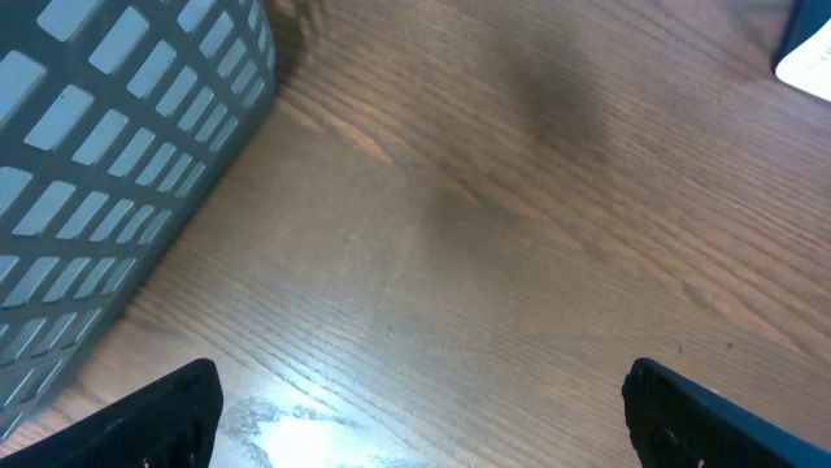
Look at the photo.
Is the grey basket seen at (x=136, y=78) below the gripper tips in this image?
no
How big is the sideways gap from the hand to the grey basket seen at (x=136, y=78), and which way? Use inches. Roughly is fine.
left 5 in
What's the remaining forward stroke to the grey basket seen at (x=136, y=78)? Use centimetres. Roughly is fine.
12 cm
